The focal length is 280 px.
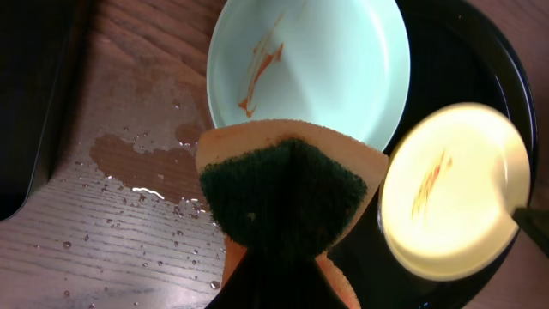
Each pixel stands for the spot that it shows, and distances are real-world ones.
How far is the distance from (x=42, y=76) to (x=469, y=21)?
0.39 metres

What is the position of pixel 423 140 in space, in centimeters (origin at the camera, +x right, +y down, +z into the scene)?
(14.8, -1.5, 28.1)

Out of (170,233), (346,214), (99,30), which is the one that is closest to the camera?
(346,214)

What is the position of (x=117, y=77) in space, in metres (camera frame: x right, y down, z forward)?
(-0.123, -0.060, 0.213)

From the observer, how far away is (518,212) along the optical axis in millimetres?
305

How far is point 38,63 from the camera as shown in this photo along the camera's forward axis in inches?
7.75

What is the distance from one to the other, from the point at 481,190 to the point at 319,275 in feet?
1.08

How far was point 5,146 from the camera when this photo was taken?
19.8cm

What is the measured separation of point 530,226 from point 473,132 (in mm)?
112

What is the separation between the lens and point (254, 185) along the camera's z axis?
0.232 ft

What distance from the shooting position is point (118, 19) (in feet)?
0.68

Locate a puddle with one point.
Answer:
(141, 163)

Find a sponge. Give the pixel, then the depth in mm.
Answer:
[283,193], 72 mm

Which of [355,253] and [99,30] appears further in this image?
[355,253]

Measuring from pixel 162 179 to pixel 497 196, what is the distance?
362 millimetres

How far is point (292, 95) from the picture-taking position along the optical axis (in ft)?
0.79

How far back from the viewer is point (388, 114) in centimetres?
26.2

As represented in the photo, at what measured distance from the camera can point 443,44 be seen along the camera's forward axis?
0.29 metres

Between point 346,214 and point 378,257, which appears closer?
point 346,214
